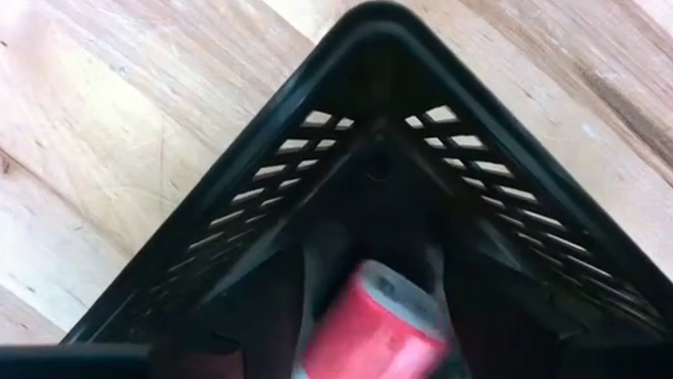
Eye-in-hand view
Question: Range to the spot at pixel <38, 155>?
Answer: 13.3 cm

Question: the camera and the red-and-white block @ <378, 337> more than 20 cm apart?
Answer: no

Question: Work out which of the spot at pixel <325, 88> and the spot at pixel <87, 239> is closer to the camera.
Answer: the spot at pixel <325, 88>

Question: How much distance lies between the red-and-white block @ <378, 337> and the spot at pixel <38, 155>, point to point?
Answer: 12.4 cm

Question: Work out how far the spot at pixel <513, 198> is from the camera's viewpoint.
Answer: 8.7 cm

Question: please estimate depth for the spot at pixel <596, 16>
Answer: 10.3 cm

